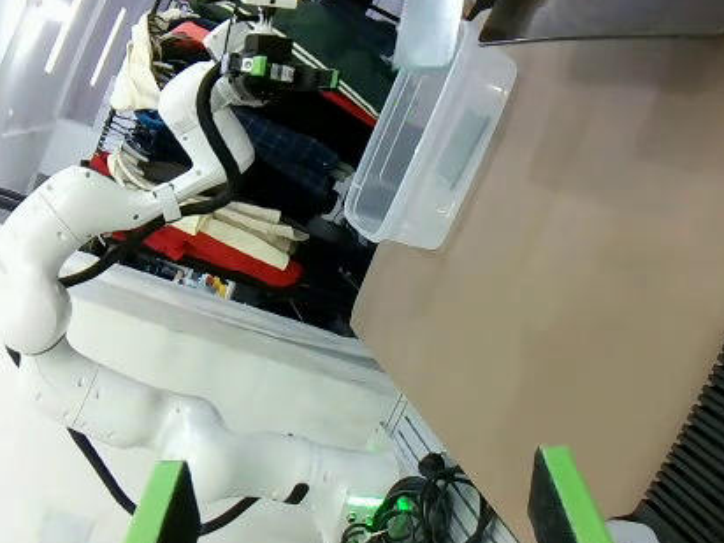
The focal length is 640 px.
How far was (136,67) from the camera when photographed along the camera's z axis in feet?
6.171

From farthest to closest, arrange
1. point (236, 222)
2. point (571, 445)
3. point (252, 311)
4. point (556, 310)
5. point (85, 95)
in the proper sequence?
point (85, 95), point (252, 311), point (236, 222), point (556, 310), point (571, 445)

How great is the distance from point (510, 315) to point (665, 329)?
8.95 inches

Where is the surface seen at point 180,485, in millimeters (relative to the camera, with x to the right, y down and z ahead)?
(-43, 50, 140)

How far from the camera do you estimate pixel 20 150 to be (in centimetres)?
478.5

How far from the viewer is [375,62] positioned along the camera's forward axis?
1.919 meters

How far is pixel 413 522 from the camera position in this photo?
2.993ft

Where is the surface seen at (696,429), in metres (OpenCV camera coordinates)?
(0.234, 0.109, 0.392)

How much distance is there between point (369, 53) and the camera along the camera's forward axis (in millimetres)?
1916

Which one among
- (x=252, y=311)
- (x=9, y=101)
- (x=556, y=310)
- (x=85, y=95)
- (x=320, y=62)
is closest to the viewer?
(x=556, y=310)

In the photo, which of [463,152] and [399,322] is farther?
[399,322]

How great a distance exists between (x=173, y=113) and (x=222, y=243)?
129.1 centimetres

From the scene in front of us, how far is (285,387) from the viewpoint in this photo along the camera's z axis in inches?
81.57

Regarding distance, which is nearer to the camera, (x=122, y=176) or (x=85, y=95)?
(x=122, y=176)

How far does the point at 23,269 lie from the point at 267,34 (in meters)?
0.466

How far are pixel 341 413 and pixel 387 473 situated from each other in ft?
3.783

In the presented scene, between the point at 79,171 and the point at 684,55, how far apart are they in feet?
2.566

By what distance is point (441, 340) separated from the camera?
80.1 cm

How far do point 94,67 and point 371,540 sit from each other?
21.329 ft

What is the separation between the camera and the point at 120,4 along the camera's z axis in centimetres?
620.3

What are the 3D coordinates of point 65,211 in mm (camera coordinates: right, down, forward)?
(-414, -85, 821)

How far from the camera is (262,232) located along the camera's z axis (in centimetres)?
209.1

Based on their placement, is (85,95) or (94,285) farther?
(85,95)
